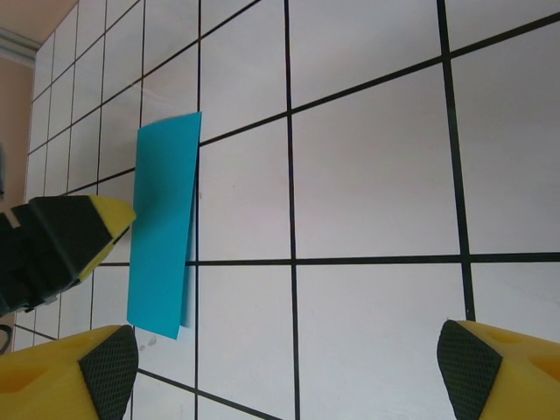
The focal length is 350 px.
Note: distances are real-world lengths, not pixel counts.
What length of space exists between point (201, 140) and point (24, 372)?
0.244m

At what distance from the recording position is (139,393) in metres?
0.322

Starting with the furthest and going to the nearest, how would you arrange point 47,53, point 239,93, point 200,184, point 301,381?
point 47,53 → point 200,184 → point 239,93 → point 301,381

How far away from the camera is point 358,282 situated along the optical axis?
0.630ft

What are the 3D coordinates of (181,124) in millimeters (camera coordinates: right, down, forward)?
(-89, -81, 314)

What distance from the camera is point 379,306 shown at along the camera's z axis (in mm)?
183

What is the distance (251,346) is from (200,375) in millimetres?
63

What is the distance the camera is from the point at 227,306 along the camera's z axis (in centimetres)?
25.7

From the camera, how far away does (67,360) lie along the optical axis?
0.229 ft

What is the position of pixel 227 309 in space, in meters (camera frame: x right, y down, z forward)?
(-0.038, 0.071, 0.256)

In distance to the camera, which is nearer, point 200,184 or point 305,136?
point 305,136

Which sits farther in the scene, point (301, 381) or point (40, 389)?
point (301, 381)

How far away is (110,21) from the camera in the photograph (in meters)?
0.442

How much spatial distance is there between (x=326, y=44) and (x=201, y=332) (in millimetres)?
229

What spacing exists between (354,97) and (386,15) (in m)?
0.048

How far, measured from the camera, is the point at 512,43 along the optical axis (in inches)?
6.07

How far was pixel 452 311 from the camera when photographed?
0.525 feet

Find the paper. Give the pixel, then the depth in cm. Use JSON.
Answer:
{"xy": [162, 229], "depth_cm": 31.9}
